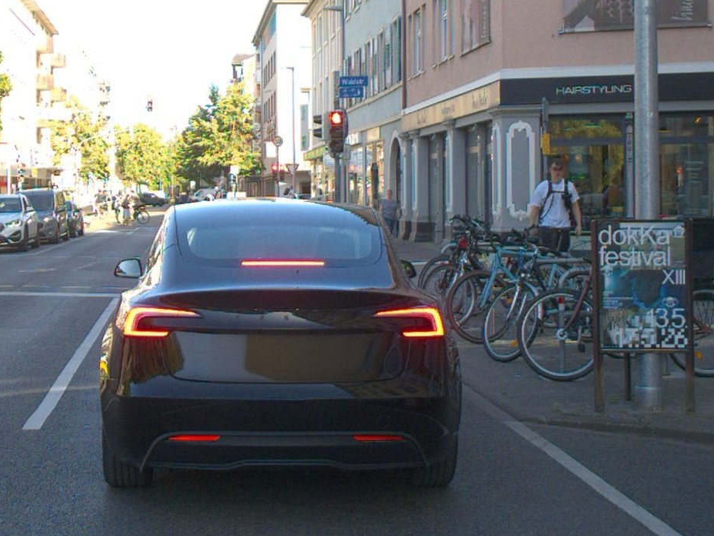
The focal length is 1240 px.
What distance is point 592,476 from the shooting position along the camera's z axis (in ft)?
22.7

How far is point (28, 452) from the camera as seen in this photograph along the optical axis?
23.9 feet

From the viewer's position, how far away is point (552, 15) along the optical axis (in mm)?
27389

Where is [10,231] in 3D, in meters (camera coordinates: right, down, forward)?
(-9.54, -0.94, 33.59)

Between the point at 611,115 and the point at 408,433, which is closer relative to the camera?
the point at 408,433

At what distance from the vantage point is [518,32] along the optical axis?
2758 cm

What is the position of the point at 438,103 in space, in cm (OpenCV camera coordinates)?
(225, -434, 3457)

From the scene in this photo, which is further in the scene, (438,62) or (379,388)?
(438,62)

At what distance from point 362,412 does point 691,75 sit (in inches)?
887

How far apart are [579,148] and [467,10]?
493 cm

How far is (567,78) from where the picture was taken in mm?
27264

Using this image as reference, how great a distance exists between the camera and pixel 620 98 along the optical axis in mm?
27073

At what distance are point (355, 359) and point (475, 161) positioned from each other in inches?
1083

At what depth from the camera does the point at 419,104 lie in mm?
37026

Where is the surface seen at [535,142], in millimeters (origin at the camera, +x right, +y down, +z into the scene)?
(3898, -2630, 27549)

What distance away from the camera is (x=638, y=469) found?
23.6 ft

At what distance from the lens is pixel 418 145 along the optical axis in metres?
37.7

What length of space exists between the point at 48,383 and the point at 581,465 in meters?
4.58

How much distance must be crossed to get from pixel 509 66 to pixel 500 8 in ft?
4.21

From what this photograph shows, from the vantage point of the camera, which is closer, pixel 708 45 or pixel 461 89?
pixel 708 45

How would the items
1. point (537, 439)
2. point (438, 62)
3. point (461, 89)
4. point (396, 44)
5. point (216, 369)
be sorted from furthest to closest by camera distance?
point (396, 44), point (438, 62), point (461, 89), point (537, 439), point (216, 369)

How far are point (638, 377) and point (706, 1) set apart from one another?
18253 mm

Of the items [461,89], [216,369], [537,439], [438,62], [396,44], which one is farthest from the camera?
[396,44]
